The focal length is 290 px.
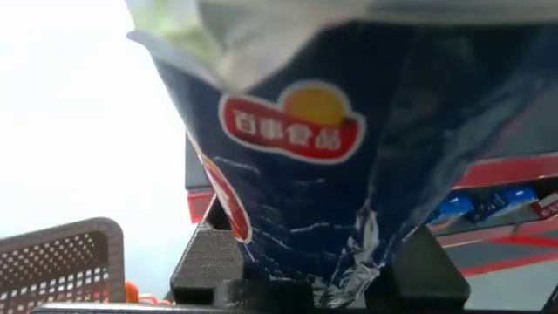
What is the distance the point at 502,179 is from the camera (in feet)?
1.40

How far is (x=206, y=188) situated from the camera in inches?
13.11

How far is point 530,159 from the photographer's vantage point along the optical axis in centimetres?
42.7

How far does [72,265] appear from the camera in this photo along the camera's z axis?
362 millimetres

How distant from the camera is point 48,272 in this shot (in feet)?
1.16
